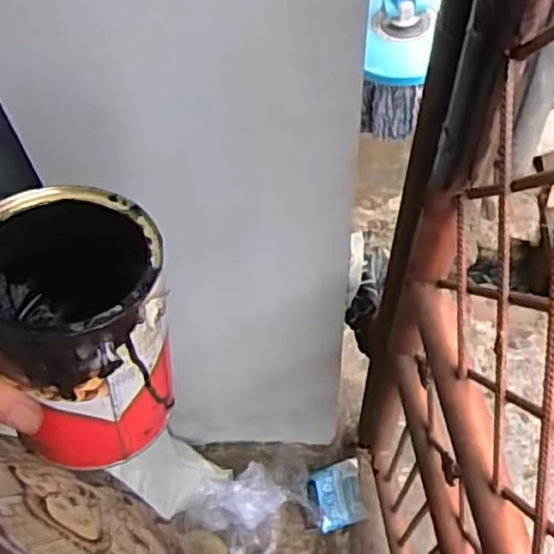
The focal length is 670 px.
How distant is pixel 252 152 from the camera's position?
27.22 inches

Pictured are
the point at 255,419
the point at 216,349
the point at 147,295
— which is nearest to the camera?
the point at 147,295

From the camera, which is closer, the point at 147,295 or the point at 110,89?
the point at 147,295

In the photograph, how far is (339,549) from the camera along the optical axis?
53.71 inches

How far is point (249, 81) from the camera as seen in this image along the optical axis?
633mm

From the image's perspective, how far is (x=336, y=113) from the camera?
0.648 m

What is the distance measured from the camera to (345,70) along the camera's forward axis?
0.614 m

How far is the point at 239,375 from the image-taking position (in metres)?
1.125

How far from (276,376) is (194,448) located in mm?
354

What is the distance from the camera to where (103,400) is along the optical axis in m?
0.347

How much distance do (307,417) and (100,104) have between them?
81.4cm

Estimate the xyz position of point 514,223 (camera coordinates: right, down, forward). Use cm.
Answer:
(74.0, -16.6, 206.0)

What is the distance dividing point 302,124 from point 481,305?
119.5cm

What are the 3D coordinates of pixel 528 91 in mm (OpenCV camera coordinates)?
(677, -499, 1787)

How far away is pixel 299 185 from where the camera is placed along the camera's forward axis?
2.360 feet

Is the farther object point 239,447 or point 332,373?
point 239,447

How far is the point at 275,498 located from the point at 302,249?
2.389 ft

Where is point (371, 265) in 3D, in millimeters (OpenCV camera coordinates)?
(155, -19, 1084)

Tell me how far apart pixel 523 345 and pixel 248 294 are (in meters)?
1.065

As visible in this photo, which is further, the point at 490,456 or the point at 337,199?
the point at 337,199

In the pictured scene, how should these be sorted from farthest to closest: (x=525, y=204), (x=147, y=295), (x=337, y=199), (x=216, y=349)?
1. (x=525, y=204)
2. (x=216, y=349)
3. (x=337, y=199)
4. (x=147, y=295)

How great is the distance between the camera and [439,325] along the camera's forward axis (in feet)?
2.466

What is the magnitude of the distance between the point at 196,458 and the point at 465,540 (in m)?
0.689
